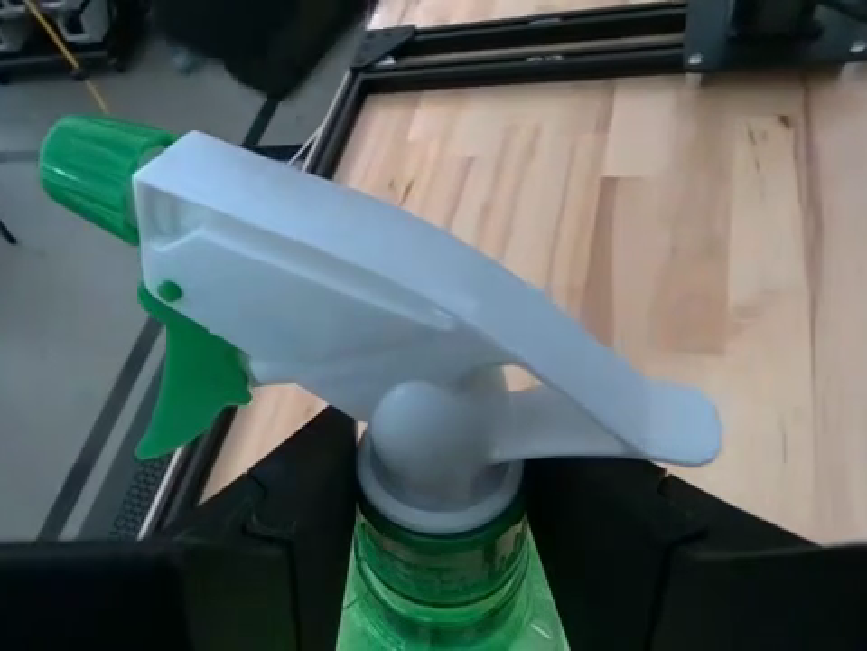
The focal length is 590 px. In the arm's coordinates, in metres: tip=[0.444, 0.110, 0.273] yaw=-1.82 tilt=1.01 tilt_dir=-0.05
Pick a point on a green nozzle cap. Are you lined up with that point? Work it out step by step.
Green nozzle cap: pixel (96, 147)
Going straight down, the gripper lands at: (441, 432)
Gap right in the image ≈ -0.028 m
Gap up in the image ≈ 0.013 m
Image right, in the arm's axes = (cos(yaw), sin(yaw)) = (cos(-1.82), sin(-1.82)) = (-0.247, -0.969)
Image up, in the arm's axes = (-sin(yaw), cos(yaw)) = (0.969, -0.247)
Move = gap right × image right + gap up × image up = -0.028 × (-0.247, -0.969) + 0.013 × (0.969, -0.247) = (0.020, 0.024) m
New position = tip + move = (0.444, 0.110) + (0.020, 0.024) = (0.464, 0.134) m
Distance to move = √(0.020² + 0.024²) = 0.031 m
Lined up (within 0.02 m)? 0.031 ≥ 0.02, so no
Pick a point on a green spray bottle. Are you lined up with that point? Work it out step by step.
Green spray bottle: pixel (307, 290)
Going straight down, the gripper lands at: (441, 432)
Gap right in the image ≈ -0.004 m
Gap up in the image ≈ -0.003 m
Image right, in the arm's axes = (cos(yaw), sin(yaw)) = (cos(-1.82), sin(-1.82)) = (-0.247, -0.969)
Image up, in the arm's axes = (-sin(yaw), cos(yaw)) = (0.969, -0.247)
Move = gap right × image right + gap up × image up = -0.004 × (-0.247, -0.969) + (-0.003) × (0.969, -0.247) = (-0.002, 0.005) m
New position = tip + move = (0.444, 0.110) + (-0.002, 0.005) = (0.442, 0.115) m
Distance to move = √((-0.002)² + 0.005²) = 0.005 m
Lined up (within 0.02 m)? 0.005 < 0.02, so yes
